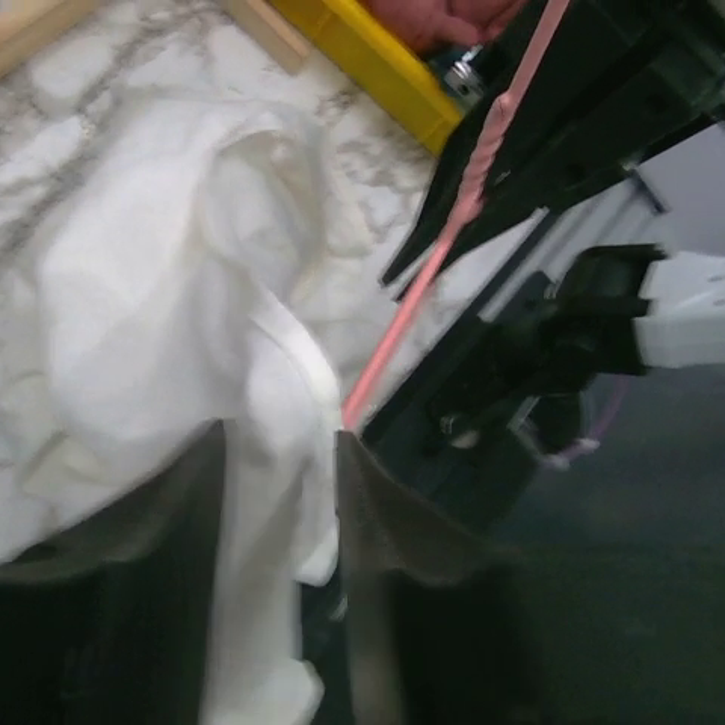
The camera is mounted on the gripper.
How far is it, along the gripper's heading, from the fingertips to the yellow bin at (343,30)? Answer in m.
The approach-axis offset between the TCP and the yellow bin at (343,30) is 0.428 meters.
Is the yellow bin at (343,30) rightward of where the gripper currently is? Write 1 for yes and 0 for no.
1
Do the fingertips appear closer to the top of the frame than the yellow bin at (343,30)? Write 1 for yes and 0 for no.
0.
